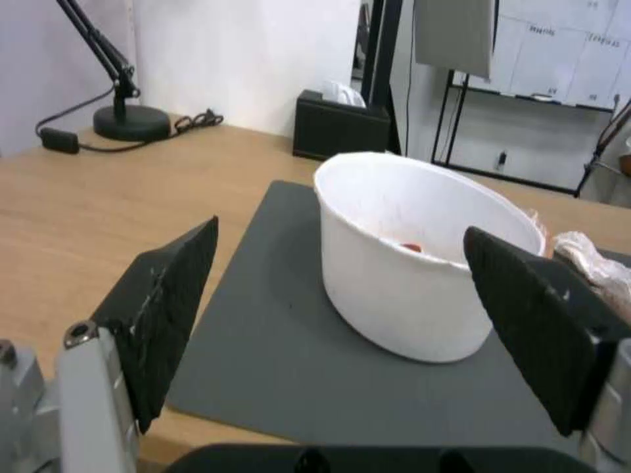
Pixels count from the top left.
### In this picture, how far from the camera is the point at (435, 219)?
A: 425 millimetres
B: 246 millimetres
A

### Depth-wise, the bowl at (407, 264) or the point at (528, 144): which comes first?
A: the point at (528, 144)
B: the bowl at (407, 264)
B

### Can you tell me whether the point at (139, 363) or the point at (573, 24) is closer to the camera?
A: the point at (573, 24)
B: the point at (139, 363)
B

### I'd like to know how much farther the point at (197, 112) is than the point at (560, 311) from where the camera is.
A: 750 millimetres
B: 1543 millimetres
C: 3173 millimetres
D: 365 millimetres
A

